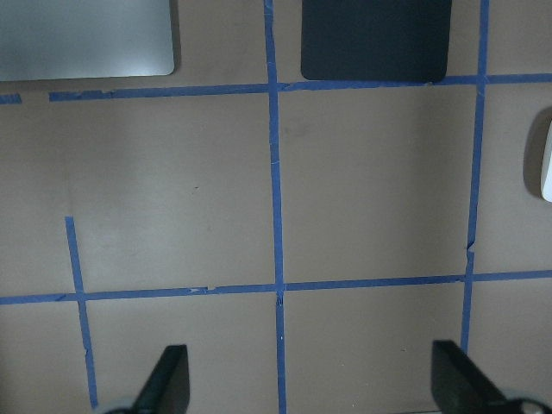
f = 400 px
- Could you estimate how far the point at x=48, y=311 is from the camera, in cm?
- 49.0 centimeters
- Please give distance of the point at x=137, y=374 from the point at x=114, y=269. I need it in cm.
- 14.5 centimeters
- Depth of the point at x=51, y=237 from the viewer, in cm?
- 47.2 centimeters
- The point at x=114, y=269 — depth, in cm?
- 48.2 centimeters
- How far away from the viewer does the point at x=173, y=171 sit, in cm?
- 46.1 centimeters
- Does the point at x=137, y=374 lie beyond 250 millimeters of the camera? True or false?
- true
